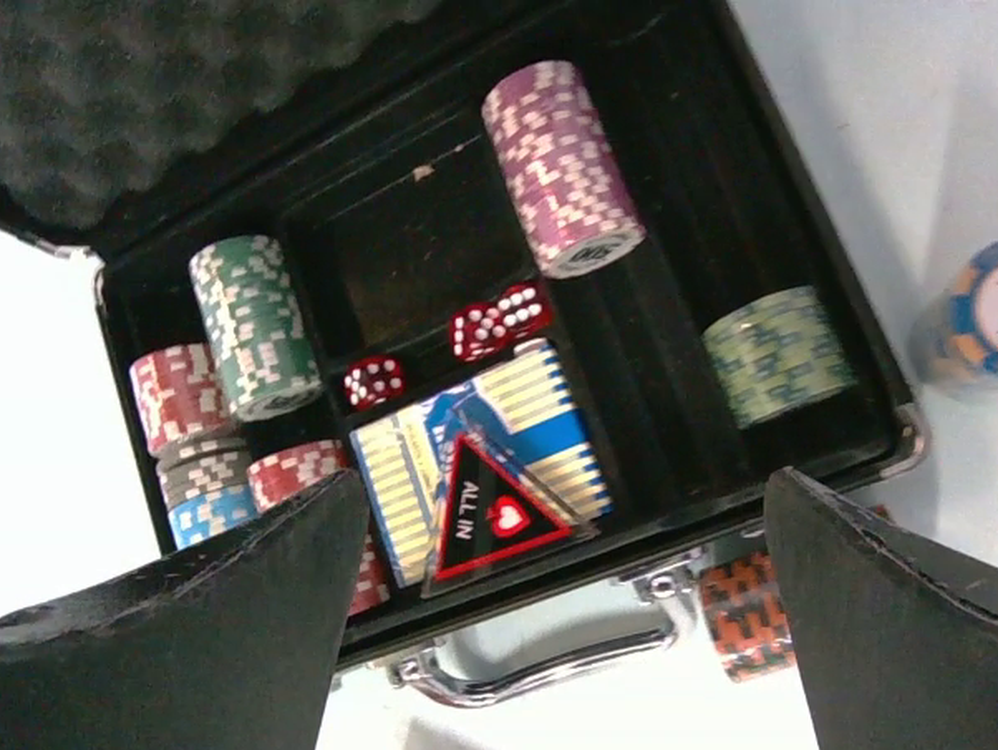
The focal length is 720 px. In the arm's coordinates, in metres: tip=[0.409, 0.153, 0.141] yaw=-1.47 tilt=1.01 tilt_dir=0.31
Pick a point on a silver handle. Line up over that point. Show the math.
Silver handle: pixel (663, 588)
Where the gripper would land: (663, 475)
Error right in the picture ≈ 0.000 m
Error up in the picture ≈ -0.038 m
Picture right, in the arm's axes = (cos(yaw), sin(yaw)) = (cos(-1.47), sin(-1.47)) = (0.101, -0.995)
Picture up, in the arm's axes = (-sin(yaw), cos(yaw)) = (0.995, 0.101)
Move = error right × picture right + error up × picture up = 0.000 × (0.101, -0.995) + (-0.038) × (0.995, 0.101) = (-0.038, -0.004) m
Target = tip + move = (0.409, 0.153) + (-0.038, -0.004) = (0.371, 0.149) m
Length of the move = √((-0.038)² + (-0.004)²) = 0.038 m
Lined up before moving (within 0.02 m)? 0.038 ≥ 0.02, so no
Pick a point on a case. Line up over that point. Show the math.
Case: pixel (131, 131)
Where the gripper would land: (663, 475)
Error right in the picture ≈ -0.202 m
Error up in the picture ≈ 0.139 m
Picture right, in the arm's axes = (cos(yaw), sin(yaw)) = (cos(-1.47), sin(-1.47)) = (0.101, -0.995)
Picture up, in the arm's axes = (-sin(yaw), cos(yaw)) = (0.995, 0.101)
Move = error right × picture right + error up × picture up = -0.202 × (0.101, -0.995) + 0.139 × (0.995, 0.101) = (0.118, 0.215) m
Target = tip + move = (0.409, 0.153) + (0.118, 0.215) = (0.527, 0.368) m
Length of the move = √(0.118² + 0.215²) = 0.245 m
Lined up before moving (within 0.02 m)? 0.245 ≥ 0.02, so no
